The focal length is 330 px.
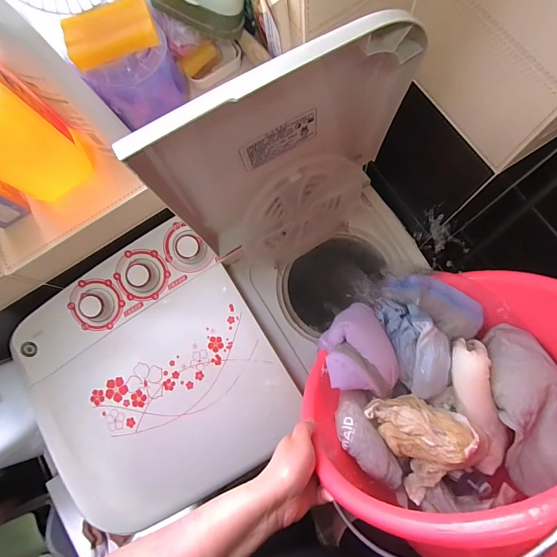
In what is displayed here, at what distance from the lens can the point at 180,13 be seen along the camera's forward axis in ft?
1.419

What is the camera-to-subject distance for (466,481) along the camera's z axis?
442 millimetres

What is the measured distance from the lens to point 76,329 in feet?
1.873

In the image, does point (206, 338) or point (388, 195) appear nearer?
point (206, 338)

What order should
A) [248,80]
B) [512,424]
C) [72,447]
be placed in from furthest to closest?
[72,447] → [512,424] → [248,80]

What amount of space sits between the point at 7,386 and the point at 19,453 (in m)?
0.226

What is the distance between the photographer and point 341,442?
0.462 metres

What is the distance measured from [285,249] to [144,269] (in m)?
0.247

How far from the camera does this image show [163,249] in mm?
574

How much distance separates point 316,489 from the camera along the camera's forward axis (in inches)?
14.95

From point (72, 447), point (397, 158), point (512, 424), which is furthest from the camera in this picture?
point (397, 158)

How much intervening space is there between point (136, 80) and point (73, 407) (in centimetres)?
52.4

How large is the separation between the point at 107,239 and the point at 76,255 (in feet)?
0.185

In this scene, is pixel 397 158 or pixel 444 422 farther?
pixel 397 158

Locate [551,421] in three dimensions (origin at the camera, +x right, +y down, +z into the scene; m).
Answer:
(0.358, 0.187, 0.432)

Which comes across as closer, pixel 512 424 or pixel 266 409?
pixel 512 424

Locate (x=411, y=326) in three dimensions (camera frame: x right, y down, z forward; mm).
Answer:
(194, 70, 482)

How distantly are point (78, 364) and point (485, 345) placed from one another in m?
0.660

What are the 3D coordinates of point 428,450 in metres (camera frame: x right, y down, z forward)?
(0.202, 0.232, 0.446)

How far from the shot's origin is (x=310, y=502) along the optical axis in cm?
36.9

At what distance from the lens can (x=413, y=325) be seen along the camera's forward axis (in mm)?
481

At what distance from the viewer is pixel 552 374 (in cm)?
43.1

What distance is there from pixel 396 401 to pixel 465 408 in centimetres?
9.1
